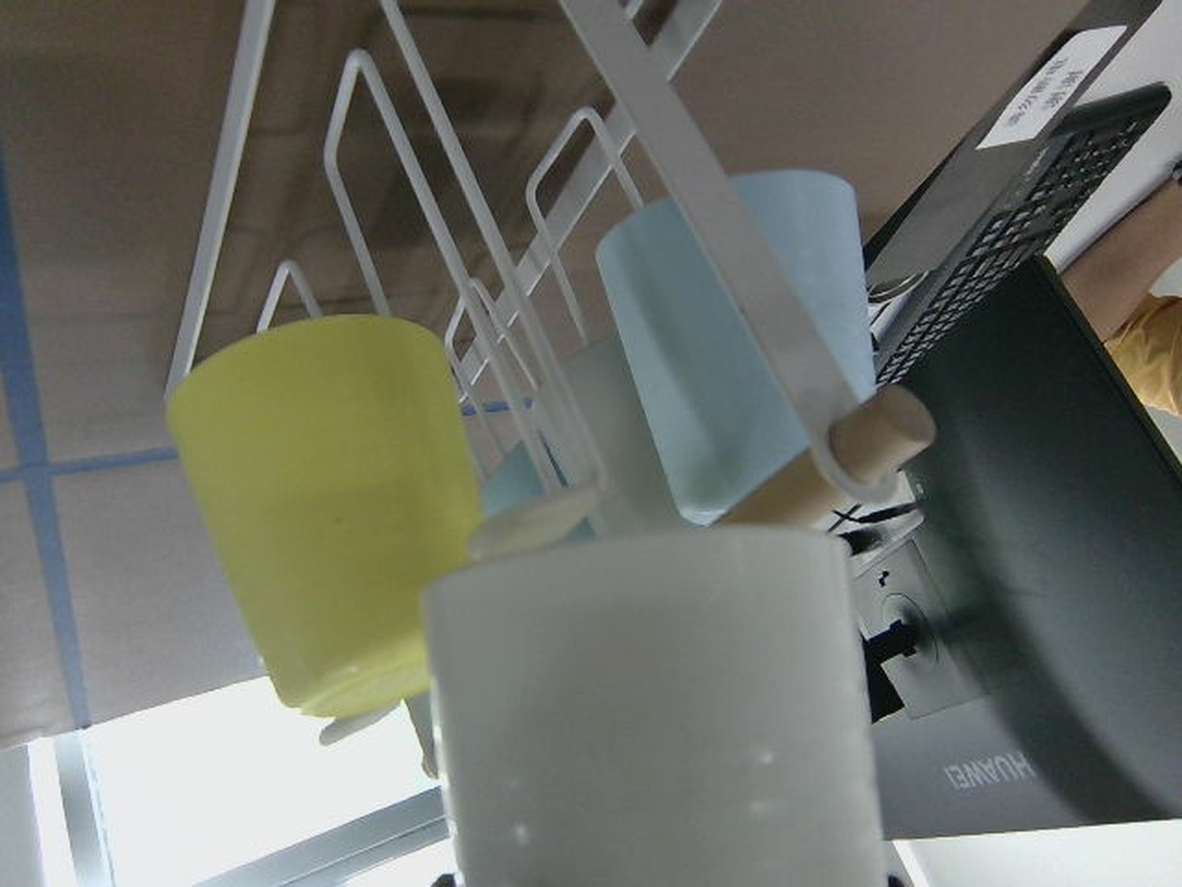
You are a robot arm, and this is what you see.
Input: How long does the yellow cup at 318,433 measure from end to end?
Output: 9.5 centimeters
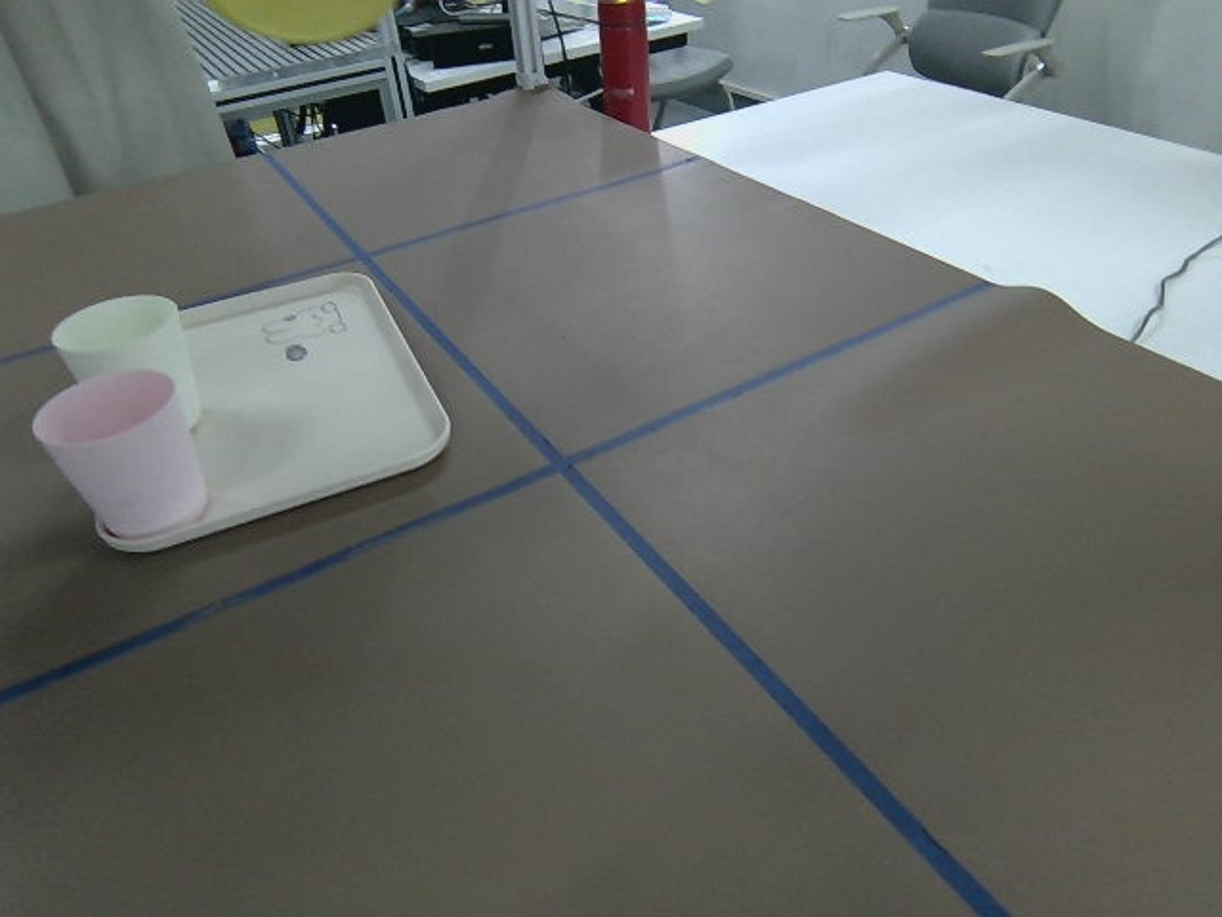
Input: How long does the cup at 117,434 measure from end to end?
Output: 10.0 centimeters
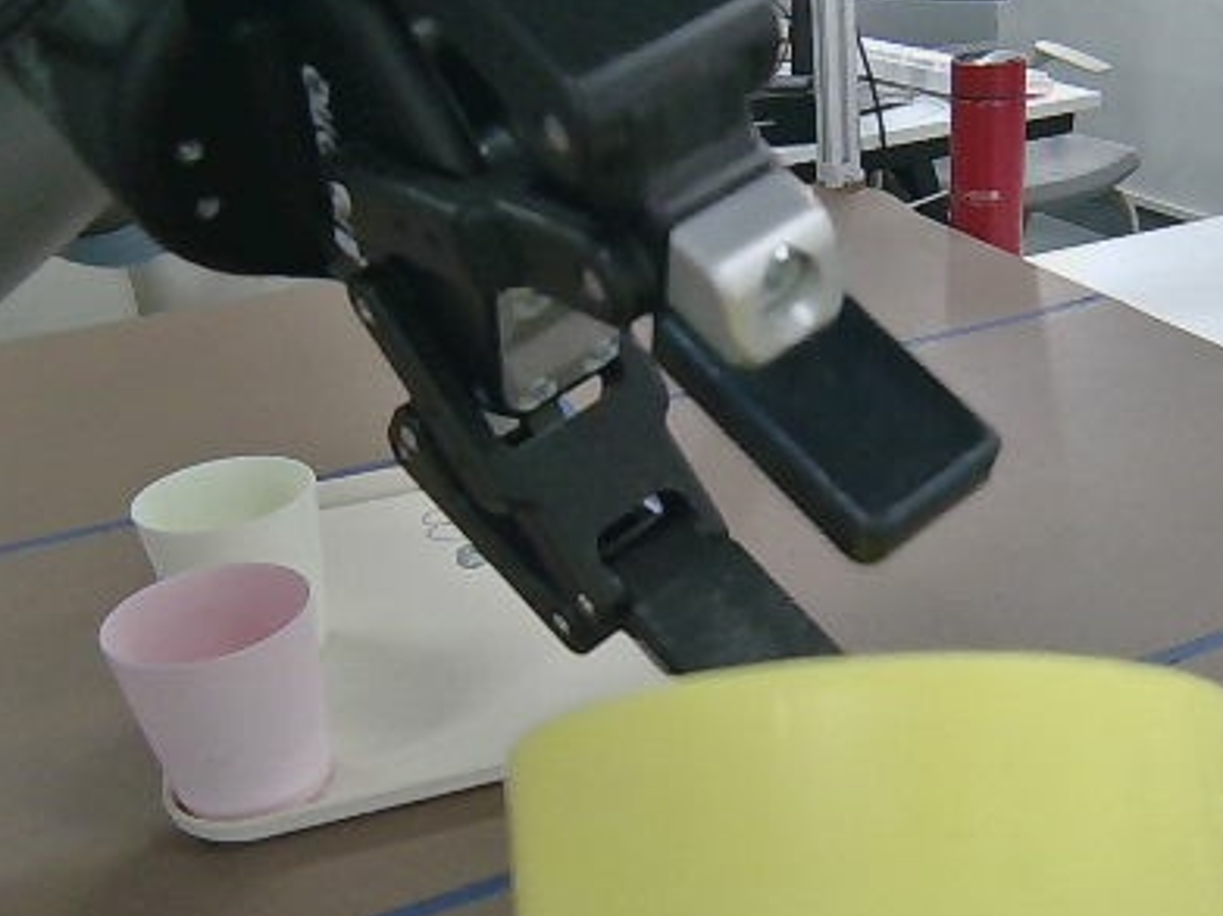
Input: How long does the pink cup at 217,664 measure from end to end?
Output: 9.7 centimeters
